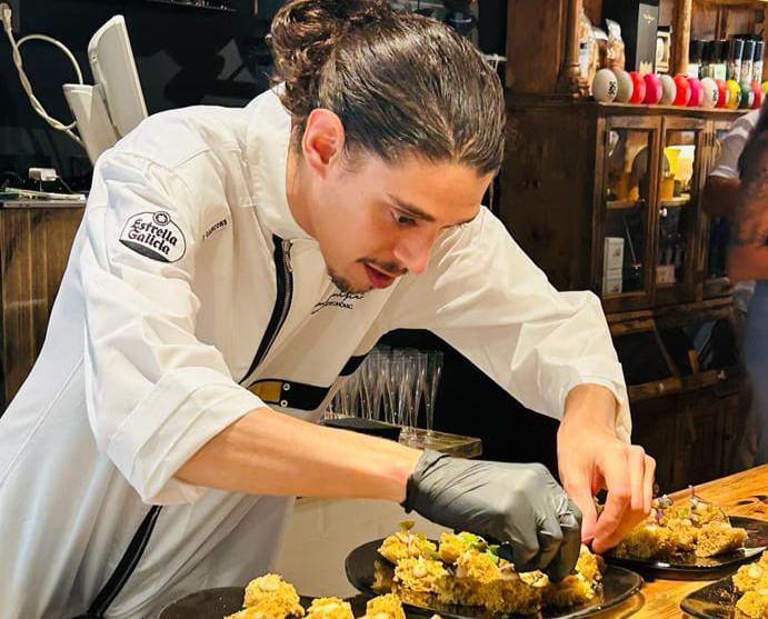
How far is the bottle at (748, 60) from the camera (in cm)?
481.2
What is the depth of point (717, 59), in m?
4.75
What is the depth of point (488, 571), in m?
1.40
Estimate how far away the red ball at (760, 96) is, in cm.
479.7
